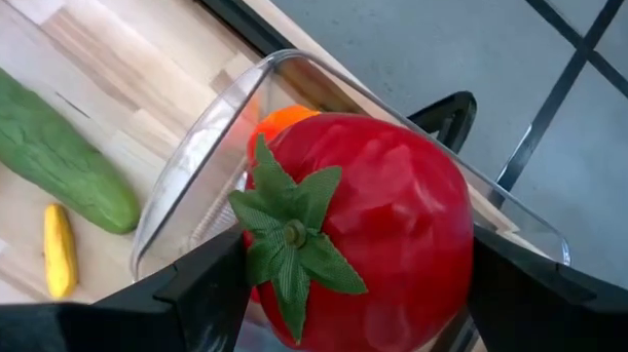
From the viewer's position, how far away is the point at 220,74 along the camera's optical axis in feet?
0.920

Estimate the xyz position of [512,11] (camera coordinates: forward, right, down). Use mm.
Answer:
(1382, 830, -689)

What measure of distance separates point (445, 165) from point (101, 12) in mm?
297

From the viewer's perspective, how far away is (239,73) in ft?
0.931

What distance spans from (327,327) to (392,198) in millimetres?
34

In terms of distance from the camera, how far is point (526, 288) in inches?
2.74

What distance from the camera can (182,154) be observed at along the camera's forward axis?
175mm

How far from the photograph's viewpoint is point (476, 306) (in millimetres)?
89

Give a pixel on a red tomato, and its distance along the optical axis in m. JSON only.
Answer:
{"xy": [369, 229], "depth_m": 0.075}

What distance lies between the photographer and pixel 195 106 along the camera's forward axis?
0.898ft

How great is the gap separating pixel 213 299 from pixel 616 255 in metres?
1.861

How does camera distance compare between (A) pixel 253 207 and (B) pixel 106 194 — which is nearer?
(A) pixel 253 207

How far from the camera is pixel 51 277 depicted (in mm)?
231

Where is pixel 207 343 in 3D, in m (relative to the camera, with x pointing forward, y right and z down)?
(0.072, -0.023, 0.036)

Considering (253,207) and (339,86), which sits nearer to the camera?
(253,207)

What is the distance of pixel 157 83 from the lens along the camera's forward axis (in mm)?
269

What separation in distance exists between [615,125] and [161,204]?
1.922 meters

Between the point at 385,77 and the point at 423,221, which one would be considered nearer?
the point at 423,221
